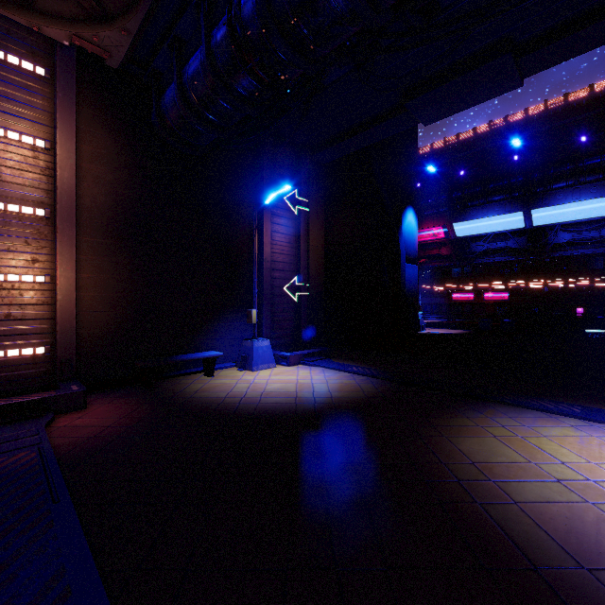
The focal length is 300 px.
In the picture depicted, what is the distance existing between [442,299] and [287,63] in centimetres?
3754

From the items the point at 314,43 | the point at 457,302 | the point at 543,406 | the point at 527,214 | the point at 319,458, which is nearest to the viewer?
the point at 319,458

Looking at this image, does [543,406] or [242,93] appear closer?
[543,406]

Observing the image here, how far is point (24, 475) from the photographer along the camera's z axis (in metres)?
4.02

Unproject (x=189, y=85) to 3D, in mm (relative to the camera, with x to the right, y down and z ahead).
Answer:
(-2880, -5530, 7711)

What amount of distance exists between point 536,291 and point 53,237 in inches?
1578

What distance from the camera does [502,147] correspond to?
34.9 meters

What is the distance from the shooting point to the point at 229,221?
11.4 m

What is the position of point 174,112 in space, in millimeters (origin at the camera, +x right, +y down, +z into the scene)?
(-3612, -5372, 8531)

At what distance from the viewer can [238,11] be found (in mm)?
5988

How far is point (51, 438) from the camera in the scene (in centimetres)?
527

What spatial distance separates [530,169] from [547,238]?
488 cm

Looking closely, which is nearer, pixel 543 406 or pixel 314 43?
pixel 314 43

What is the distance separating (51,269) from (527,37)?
44.8 ft

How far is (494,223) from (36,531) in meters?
26.8

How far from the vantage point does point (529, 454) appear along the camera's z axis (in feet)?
15.5

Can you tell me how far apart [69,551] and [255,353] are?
777 centimetres

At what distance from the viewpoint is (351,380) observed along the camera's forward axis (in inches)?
361

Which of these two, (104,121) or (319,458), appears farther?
(104,121)

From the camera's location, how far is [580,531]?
10.2 ft

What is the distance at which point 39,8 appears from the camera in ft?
20.9

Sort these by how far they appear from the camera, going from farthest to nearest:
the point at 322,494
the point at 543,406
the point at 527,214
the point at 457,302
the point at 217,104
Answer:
the point at 457,302 > the point at 527,214 > the point at 217,104 > the point at 543,406 > the point at 322,494

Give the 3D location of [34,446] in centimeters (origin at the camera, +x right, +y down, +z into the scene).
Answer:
(-426, 229, 480)
